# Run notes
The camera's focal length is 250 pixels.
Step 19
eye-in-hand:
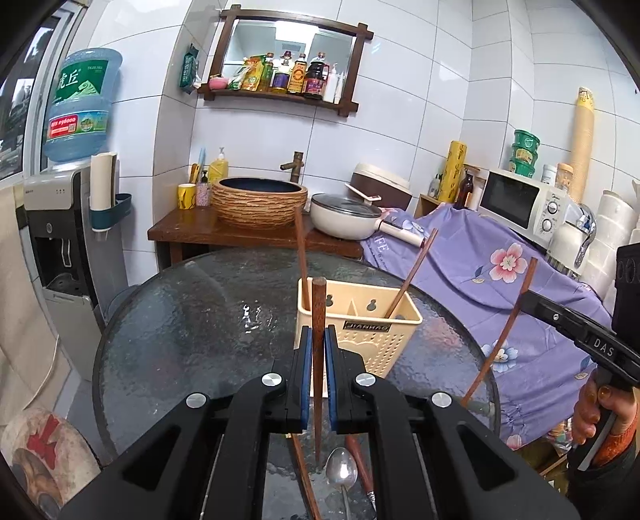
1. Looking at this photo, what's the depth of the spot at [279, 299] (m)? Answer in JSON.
{"estimate_m": 0.518}
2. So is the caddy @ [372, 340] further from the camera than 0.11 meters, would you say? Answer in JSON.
{"estimate": true}
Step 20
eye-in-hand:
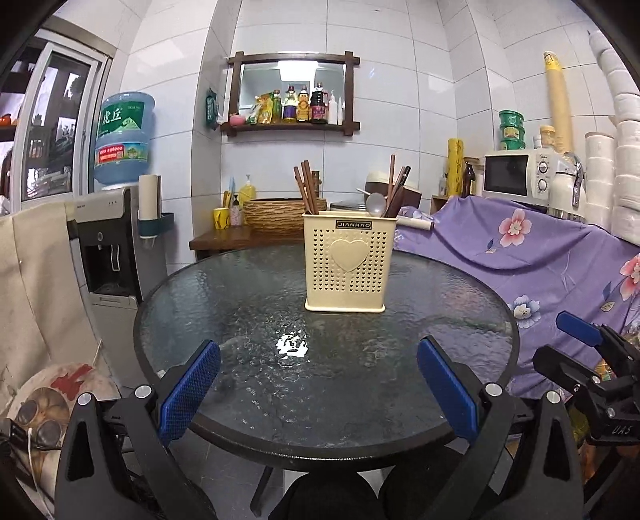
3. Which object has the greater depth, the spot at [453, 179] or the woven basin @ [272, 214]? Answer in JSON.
{"estimate": "spot at [453, 179]"}
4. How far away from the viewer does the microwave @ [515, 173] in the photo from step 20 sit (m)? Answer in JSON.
{"estimate_m": 0.772}
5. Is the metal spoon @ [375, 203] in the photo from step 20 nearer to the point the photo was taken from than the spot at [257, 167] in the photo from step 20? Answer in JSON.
{"estimate": true}
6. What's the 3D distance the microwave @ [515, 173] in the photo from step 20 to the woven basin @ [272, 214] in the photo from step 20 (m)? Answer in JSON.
{"estimate_m": 1.099}
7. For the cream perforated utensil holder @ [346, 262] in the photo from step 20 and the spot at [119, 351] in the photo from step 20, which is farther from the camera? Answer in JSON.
{"estimate": "spot at [119, 351] in the photo from step 20"}
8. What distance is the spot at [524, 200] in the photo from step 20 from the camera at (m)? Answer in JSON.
{"estimate_m": 0.740}
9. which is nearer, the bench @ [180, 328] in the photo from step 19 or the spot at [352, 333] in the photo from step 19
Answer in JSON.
{"estimate": "spot at [352, 333] in the photo from step 19"}
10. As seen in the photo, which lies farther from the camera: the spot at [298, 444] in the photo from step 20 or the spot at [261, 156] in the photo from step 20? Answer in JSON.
{"estimate": "spot at [261, 156] in the photo from step 20"}
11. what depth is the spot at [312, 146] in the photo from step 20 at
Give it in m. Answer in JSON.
{"estimate_m": 1.265}
